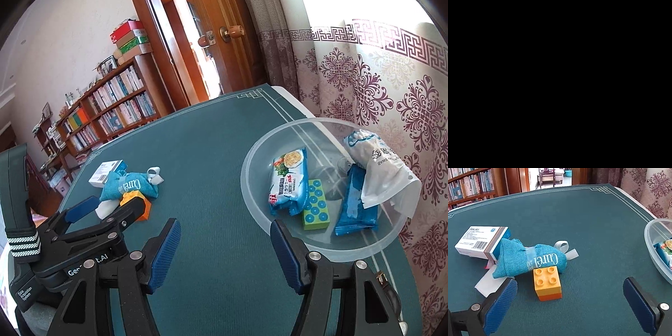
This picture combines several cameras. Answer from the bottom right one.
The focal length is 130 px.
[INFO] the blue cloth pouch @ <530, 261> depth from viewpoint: 0.163 meters
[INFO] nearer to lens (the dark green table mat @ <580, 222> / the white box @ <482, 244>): the white box
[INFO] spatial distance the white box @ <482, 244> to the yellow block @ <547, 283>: 0.128 meters
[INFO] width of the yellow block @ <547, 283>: 0.031 meters
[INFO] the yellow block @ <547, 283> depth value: 0.154 meters
